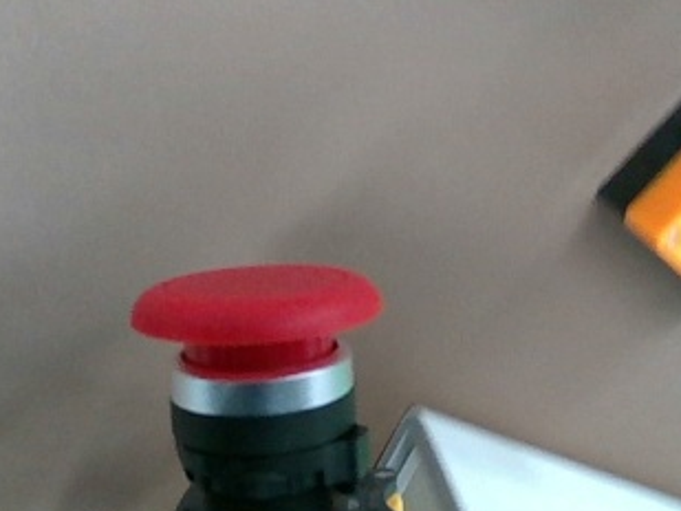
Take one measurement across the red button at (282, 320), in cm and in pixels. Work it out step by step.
Actual size ~ 4.0 cm
Endpoints: (135, 328), (375, 316)
Apparent size = sqrt((375 - 135)**2 + (328 - 316)**2) = 240 px
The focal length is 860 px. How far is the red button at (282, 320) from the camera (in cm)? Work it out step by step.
Depth = focal length * actual size / apparent size = 860 * 4.0 / 240 = 14.3 cm
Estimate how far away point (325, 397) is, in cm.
13.7
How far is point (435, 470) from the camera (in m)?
0.402
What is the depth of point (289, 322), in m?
0.132
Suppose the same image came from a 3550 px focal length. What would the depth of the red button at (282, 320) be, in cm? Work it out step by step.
Depth = focal length * actual size / apparent size = 3550 * 4.0 / 240 = 59.2 cm
